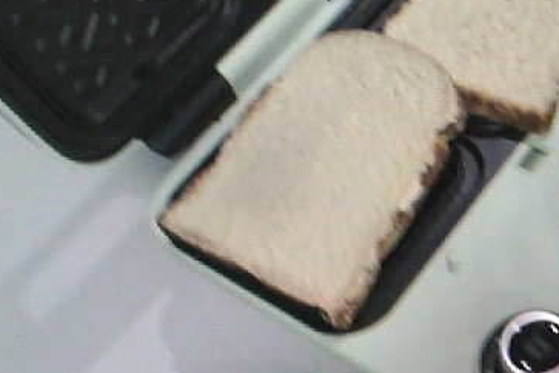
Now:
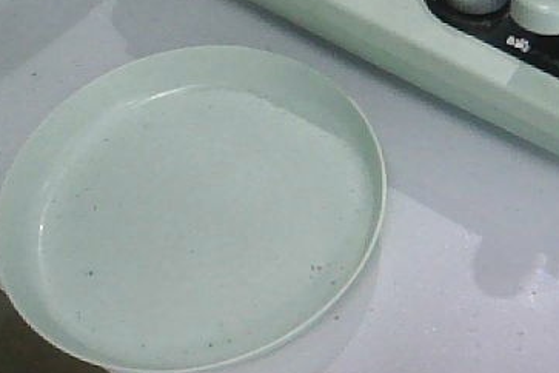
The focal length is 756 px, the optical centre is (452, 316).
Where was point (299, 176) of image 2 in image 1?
out of view
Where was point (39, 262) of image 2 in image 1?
out of view
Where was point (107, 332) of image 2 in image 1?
out of view
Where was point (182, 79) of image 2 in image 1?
out of view
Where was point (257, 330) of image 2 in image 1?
out of view
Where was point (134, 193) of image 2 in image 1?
out of view
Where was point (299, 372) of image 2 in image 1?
out of view
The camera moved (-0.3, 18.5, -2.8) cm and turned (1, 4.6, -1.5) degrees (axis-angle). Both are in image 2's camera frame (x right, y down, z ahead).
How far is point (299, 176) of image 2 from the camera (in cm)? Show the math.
In image 1: out of view, so can't triangulate
Depth by eye ≈ 39.1 cm
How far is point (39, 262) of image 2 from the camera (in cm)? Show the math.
In image 1: out of view, so can't triangulate
Depth by eye ≈ 37.2 cm
